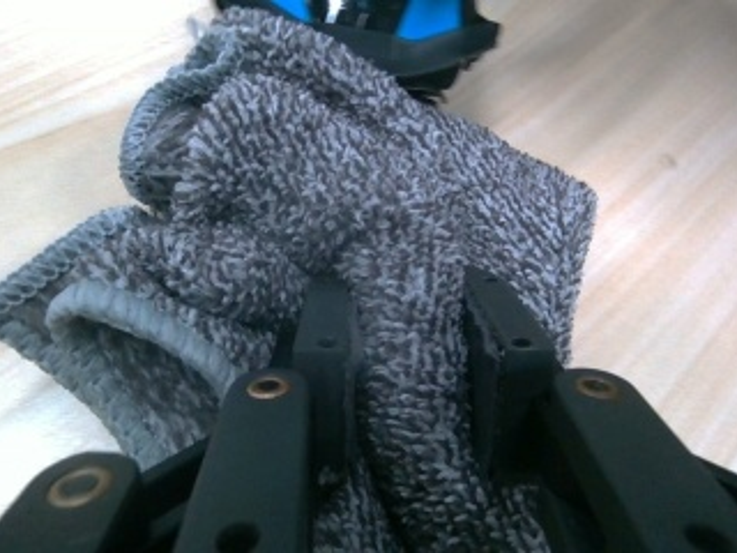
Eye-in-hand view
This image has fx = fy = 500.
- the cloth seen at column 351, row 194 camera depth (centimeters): 8.6
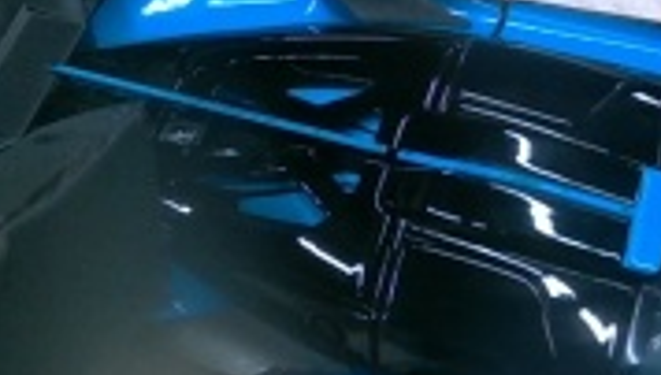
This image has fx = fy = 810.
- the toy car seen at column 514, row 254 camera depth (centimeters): 8.5
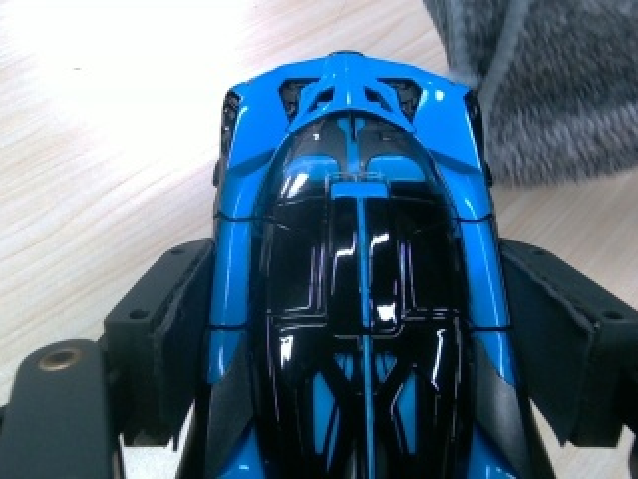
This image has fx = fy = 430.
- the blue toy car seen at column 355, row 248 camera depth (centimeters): 7.6
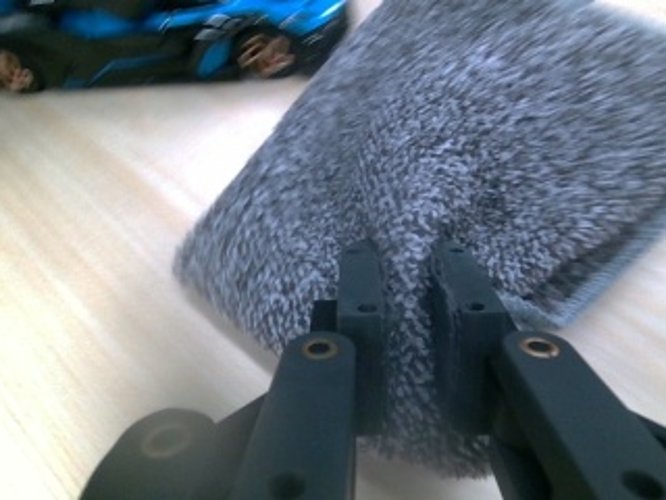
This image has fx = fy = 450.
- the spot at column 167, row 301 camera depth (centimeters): 13.5
